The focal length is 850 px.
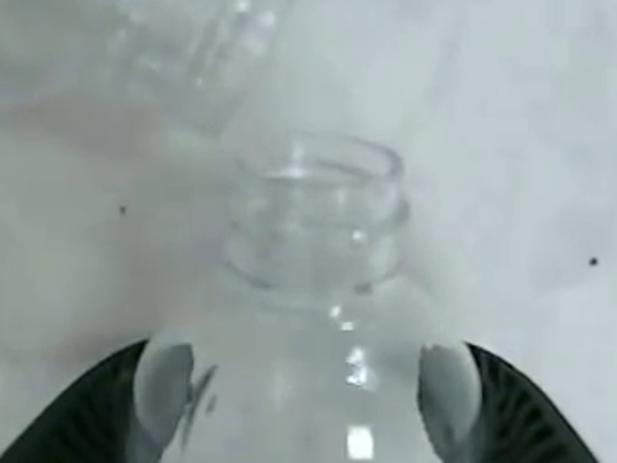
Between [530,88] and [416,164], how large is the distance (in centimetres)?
1.9

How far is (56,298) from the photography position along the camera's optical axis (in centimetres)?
12.6

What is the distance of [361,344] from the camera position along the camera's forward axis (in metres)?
0.128

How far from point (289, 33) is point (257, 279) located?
3.5 centimetres

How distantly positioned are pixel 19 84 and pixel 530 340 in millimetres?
82

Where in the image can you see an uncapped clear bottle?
(310,241)

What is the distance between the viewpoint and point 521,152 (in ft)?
0.398

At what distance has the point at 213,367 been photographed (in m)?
0.128

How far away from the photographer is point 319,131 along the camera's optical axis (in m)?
0.120

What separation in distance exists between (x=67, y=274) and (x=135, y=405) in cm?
2.2

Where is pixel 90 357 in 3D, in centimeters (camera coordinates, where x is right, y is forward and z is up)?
(-3.3, 12.9, -1.9)

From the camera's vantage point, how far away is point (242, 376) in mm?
129

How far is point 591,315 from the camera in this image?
0.421 feet

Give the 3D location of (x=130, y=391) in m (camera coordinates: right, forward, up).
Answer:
(-0.025, 0.118, -0.022)

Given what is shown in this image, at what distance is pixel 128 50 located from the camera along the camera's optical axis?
11.6 centimetres
